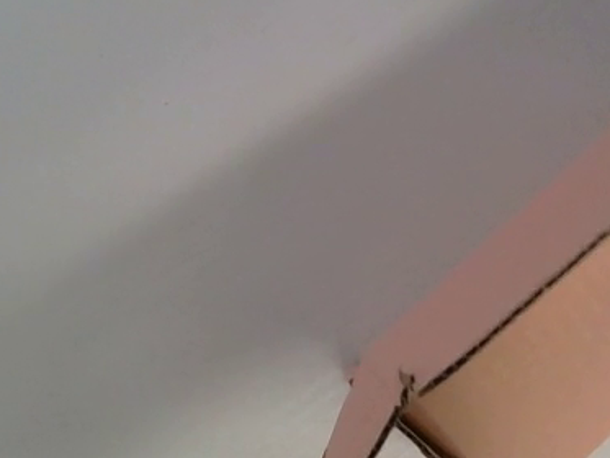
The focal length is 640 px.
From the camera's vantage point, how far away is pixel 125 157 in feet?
0.83

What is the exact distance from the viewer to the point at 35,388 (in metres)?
0.23

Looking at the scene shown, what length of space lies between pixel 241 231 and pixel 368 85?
0.248ft

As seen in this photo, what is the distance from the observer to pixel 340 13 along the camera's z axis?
0.26m

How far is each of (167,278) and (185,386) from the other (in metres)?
0.04

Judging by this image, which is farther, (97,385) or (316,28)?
(316,28)

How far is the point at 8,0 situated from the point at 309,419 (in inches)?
8.13

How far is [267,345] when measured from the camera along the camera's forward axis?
0.764 ft

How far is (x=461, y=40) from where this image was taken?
0.840 feet

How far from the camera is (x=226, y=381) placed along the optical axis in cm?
23.1

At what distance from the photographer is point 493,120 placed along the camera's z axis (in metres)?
0.25

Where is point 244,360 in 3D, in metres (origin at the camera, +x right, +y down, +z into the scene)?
(-0.022, 0.048, 0.232)

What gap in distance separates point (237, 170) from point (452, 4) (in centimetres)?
10.9

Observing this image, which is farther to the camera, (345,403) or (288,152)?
(288,152)

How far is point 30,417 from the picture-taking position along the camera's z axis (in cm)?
23.2

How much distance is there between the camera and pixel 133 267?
243mm

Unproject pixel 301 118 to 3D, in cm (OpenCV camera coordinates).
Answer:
(-0.1, -4.2, 25.2)

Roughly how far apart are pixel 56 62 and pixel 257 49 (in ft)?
0.26

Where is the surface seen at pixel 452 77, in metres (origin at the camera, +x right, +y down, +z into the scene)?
(0.058, -0.059, 0.253)

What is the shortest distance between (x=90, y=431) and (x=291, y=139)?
5.15 inches
